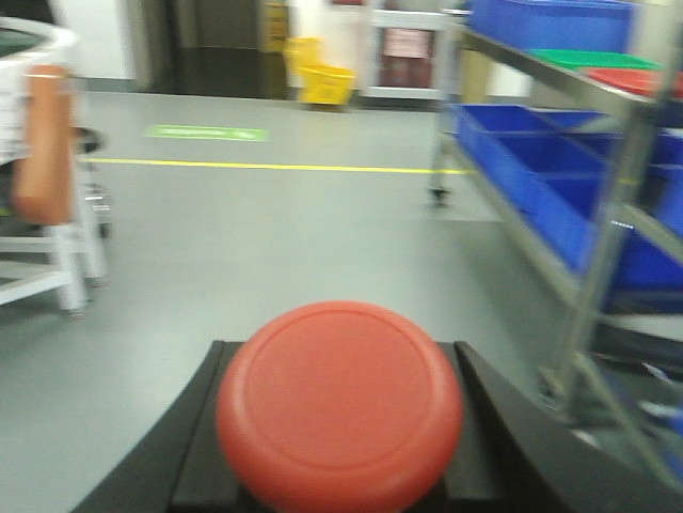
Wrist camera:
Operator: What's the depth of point <308, 486> in this frame? [cm]
Robot: Looks like 7.0 centimetres.
Operator: How far away does point <310, 449> sit from the point where this was shot? [cm]
Robot: Looks like 7.4 centimetres.
Operator: If you stretched a string from point <312, 218> straight to the red button at <340, 404>, how long would it be? [cm]
Robot: The distance is about 249.2 centimetres.
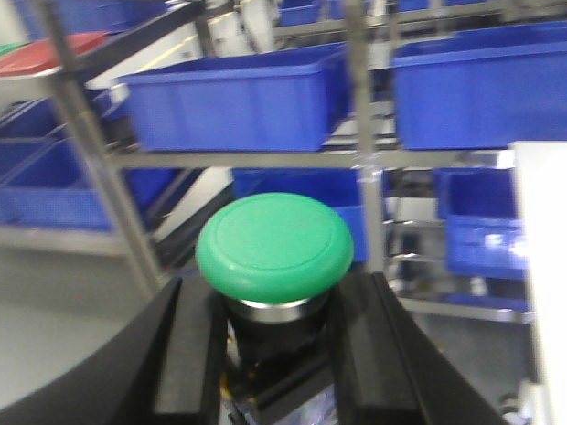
Operator: What's the depth of point <398, 100> in this frame? [cm]
Robot: Looks like 81.6 centimetres.
Operator: How far away does the green button at <273, 247> sit from the point where this was shot? [cm]
Robot: Looks like 10.3 centimetres.
Operator: If you stretched a string from the green button at <273, 247> straight to point <79, 331>, how long would it be? [cm]
Robot: The distance is about 169.9 centimetres.
